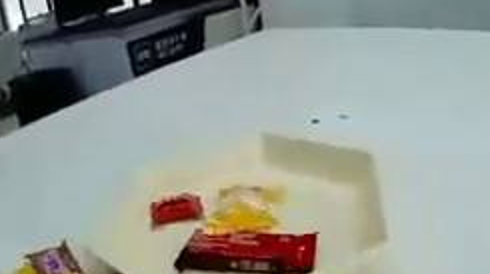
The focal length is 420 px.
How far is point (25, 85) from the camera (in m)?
2.393
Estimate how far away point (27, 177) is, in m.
0.473
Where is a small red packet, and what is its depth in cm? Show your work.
Location: (175, 211)
Endpoints: (151, 213), (202, 204)
Apparent size = √((202 − 151)² + (213 − 204)²) = 52 px
Real size ≈ 4.1 cm
Depth = focal length × real size ÷ apparent size = 420 × 4.1 ÷ 52 = 33.1 cm
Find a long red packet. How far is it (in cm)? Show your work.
Location: (249, 253)
Endpoints: (183, 250), (315, 257)
Apparent size = √((315 − 183)² + (257 − 250)²) = 132 px
Real size ≈ 8.4 cm
Depth = focal length × real size ÷ apparent size = 420 × 8.4 ÷ 132 = 26.7 cm
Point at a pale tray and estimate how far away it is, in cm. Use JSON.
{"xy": [353, 221], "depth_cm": 28.7}
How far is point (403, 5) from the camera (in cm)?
97.7
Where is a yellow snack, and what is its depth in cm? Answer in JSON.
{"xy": [247, 211], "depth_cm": 28.7}
